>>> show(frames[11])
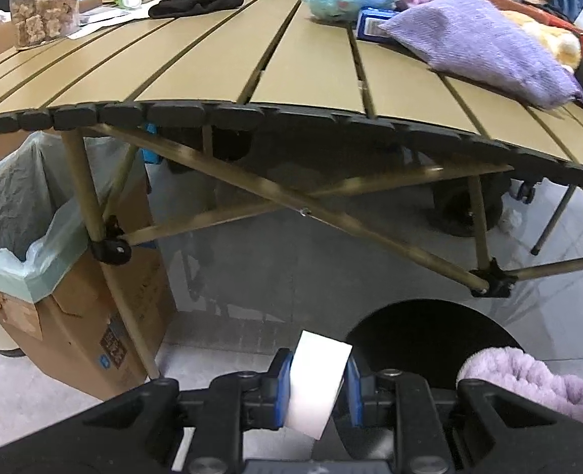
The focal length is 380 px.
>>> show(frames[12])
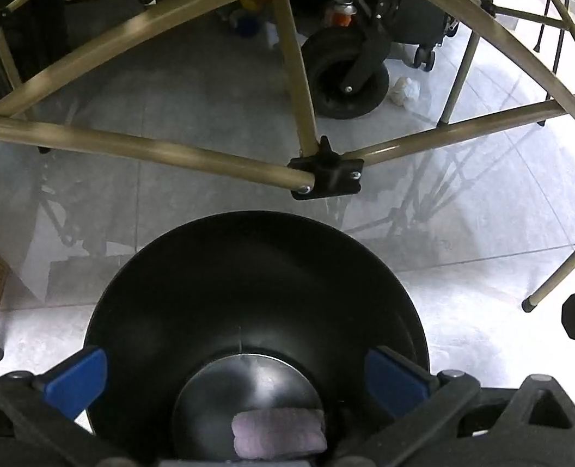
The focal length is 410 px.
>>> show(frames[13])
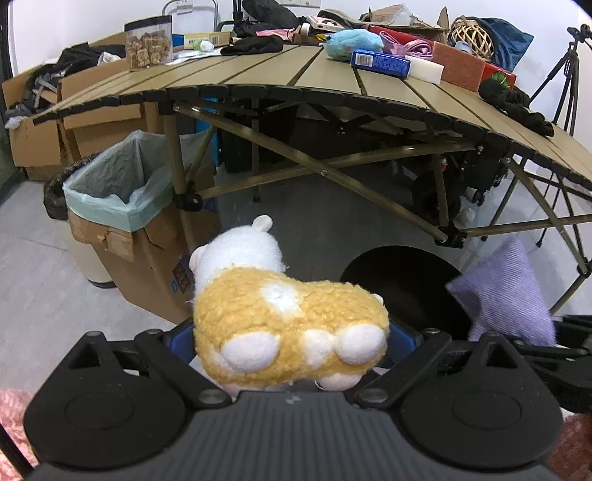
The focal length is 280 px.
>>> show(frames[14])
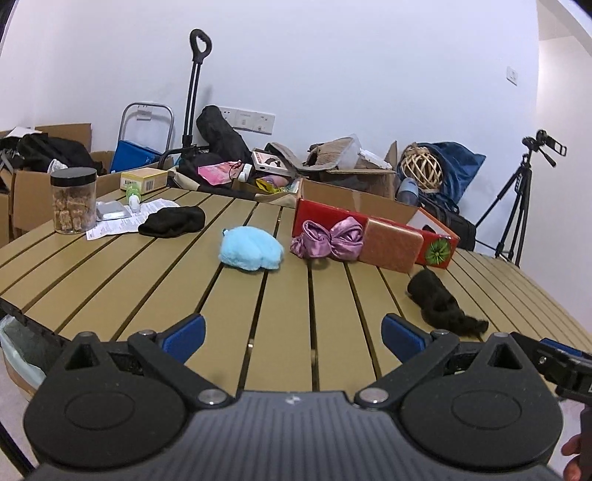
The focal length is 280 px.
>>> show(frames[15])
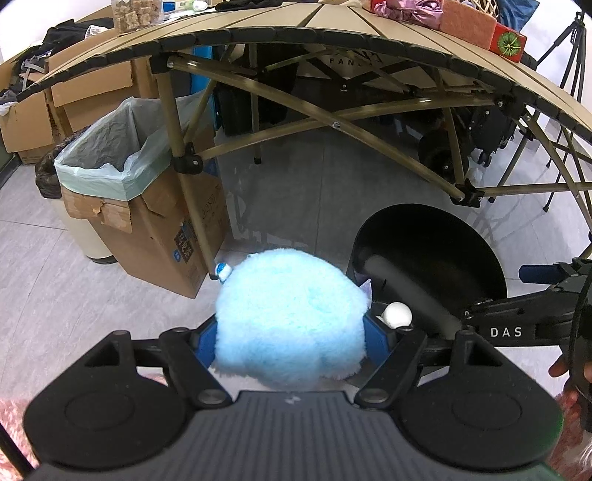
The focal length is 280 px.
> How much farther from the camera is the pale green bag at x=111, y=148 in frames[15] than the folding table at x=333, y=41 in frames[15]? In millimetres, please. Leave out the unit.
286
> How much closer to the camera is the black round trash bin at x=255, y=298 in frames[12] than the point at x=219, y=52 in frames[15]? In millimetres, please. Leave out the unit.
328
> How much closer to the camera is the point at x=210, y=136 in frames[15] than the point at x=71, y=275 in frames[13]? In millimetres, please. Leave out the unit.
181
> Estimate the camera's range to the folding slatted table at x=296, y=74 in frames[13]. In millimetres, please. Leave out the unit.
229
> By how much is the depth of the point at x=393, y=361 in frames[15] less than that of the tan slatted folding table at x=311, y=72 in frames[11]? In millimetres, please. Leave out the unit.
131
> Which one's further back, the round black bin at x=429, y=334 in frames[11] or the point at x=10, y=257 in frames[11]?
round black bin at x=429, y=334 in frames[11]
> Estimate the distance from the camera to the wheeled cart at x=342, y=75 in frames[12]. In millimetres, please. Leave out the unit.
727
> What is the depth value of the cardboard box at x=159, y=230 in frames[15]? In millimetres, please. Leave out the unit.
389
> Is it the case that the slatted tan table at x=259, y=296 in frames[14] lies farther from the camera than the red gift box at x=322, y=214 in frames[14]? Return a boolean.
False
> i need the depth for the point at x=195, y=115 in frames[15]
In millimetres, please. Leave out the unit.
375
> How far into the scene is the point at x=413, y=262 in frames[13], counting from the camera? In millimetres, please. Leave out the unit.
391
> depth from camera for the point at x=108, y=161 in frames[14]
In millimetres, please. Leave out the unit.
1053
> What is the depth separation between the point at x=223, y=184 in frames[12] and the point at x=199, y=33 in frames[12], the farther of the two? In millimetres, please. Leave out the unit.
296
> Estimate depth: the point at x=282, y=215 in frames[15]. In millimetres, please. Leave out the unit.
713
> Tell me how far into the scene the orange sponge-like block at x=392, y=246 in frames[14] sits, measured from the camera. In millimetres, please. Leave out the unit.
438
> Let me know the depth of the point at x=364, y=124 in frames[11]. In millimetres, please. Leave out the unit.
161
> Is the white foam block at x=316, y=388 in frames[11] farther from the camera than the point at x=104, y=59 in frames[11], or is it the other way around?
point at x=104, y=59 in frames[11]
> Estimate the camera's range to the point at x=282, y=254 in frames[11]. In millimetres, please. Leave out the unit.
794
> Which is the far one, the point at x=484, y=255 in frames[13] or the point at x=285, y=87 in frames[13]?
point at x=484, y=255 in frames[13]
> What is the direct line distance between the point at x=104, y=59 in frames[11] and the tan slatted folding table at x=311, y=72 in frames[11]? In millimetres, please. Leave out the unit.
155
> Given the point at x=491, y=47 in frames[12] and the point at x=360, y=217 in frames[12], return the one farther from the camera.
point at x=491, y=47 in frames[12]
